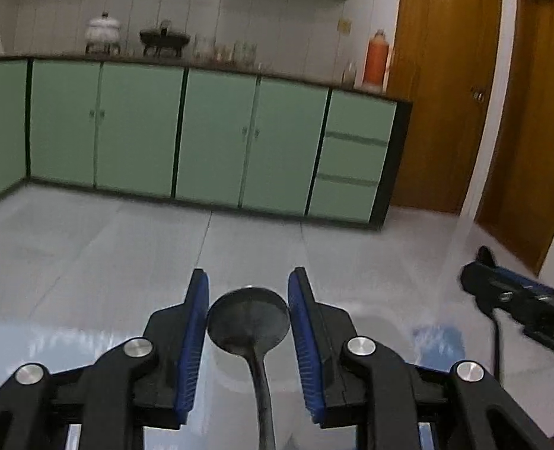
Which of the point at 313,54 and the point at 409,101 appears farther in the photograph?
the point at 313,54

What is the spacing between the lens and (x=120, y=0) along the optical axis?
1885 mm

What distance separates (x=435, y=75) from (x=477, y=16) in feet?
2.058

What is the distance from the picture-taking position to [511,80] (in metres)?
2.143

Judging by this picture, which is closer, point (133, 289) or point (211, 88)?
point (133, 289)

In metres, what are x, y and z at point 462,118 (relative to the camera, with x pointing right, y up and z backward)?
(1.411, 0.754, -2.401)

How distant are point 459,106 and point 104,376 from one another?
2.828 m

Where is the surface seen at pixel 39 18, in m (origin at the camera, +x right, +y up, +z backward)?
(-1.666, 1.426, -1.847)

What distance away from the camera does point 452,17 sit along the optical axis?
2.078 metres

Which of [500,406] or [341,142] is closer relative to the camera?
[500,406]

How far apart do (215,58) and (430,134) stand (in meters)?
1.618

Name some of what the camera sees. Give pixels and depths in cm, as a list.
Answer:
- dark metal spoon (248, 318): 12.4 cm
- white container (233, 410): 21.3 cm

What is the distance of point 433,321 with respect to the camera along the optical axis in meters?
1.363

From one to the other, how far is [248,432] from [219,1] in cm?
234.6

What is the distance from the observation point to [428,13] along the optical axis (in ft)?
6.762

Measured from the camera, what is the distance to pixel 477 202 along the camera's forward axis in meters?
2.588

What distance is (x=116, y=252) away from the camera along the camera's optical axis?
142.8cm

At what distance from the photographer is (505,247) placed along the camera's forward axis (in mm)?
2220
